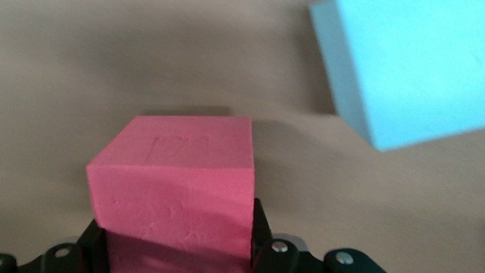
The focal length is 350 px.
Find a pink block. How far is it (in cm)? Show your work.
Position in the image: (170, 184)
Edge pixels: (93, 209), (252, 209)
Apparent span = 252 - 93 = 159 px
Physical span: about 5.6 cm
Distance = focal length * physical span / apparent span = 350 * 5.6 / 159 = 12.3 cm
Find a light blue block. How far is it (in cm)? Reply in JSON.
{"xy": [403, 36], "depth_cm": 12.4}
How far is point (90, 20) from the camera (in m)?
0.201
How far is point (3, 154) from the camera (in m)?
0.221
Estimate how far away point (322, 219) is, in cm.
19.5
